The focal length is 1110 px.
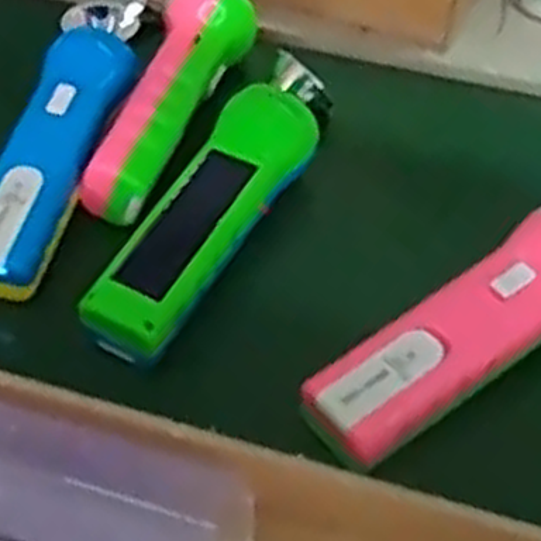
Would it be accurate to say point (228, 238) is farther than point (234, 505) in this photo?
Yes

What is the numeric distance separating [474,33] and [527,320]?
246 millimetres

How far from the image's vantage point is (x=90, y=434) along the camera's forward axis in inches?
16.78

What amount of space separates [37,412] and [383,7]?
0.35 metres

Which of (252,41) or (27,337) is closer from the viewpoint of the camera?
(27,337)

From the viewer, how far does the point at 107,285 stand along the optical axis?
50.1 centimetres

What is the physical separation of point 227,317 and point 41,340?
9.2cm

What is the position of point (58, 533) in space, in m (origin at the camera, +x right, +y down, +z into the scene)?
(-0.080, 0.098, 0.424)

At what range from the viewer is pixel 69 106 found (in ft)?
1.85

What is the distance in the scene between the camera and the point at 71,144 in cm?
55.7

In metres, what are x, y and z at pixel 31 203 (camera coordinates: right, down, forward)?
(-0.115, -0.032, 0.529)

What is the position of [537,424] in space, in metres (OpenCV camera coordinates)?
(0.128, 0.073, 0.558)

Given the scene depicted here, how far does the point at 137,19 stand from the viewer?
0.64m

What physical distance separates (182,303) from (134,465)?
100 millimetres

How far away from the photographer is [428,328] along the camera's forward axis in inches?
19.48

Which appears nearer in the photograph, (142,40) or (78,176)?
(78,176)

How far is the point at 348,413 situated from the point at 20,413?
0.440 feet

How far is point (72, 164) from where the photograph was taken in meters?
0.55

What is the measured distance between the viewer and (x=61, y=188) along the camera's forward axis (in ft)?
1.78

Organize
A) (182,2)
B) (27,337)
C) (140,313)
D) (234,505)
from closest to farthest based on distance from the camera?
(234,505) < (140,313) < (27,337) < (182,2)

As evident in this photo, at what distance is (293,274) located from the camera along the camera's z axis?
0.56 metres

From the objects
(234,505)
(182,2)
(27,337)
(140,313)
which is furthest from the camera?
(182,2)

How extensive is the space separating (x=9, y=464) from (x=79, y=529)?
36 millimetres
